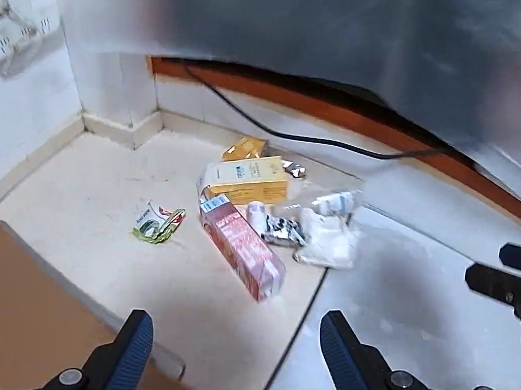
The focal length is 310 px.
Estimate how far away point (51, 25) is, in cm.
37.5
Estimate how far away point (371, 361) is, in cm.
7.8
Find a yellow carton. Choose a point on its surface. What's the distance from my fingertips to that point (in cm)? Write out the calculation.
Where the fingertips would meet: at (232, 318), depth ≈ 13.1 cm
Yellow carton: at (246, 180), depth ≈ 44.0 cm
Forward = object depth - fingertip depth = 44.0 - 13.1 = 30.9 cm
Right of the fingertips ≈ 1.9 cm
Down from the fingertips ≈ -11.5 cm
Distance = sqrt(forward^2 + right^2 + down^2) = sqrt(30.9^2 + 1.9^2 + (-11.5)^2) = 33.0 cm
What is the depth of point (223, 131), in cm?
52.9
